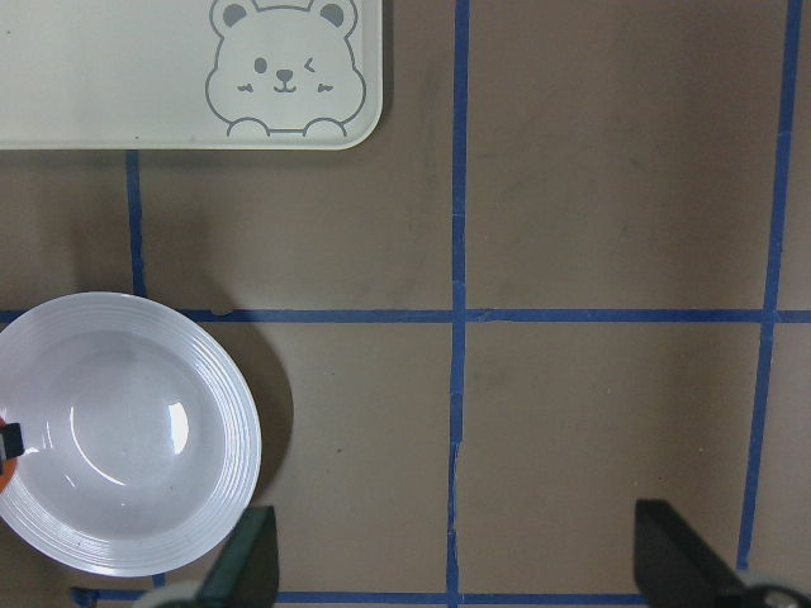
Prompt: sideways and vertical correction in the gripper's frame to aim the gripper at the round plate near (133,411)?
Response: Left by 22.9 cm, down by 5.4 cm.

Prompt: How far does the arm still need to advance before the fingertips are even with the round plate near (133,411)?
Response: 29.8 cm.

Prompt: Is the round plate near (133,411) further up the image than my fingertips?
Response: Yes.

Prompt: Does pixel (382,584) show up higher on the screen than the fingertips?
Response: No.

